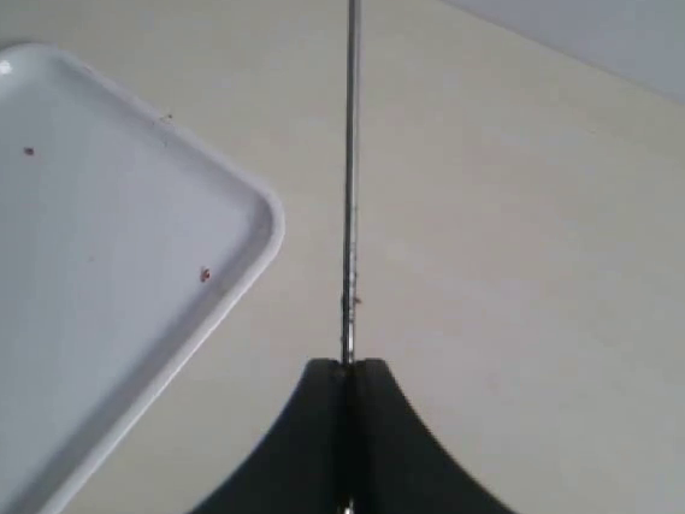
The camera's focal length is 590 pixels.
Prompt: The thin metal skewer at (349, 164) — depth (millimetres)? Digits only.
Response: 318

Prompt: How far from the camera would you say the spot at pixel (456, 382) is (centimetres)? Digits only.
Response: 27.8

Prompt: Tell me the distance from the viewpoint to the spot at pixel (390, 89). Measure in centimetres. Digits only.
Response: 33.8

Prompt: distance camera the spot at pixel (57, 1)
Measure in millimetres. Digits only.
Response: 349

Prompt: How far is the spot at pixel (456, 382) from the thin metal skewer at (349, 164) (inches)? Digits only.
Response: 4.9

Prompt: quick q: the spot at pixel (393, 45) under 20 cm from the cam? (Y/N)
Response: N

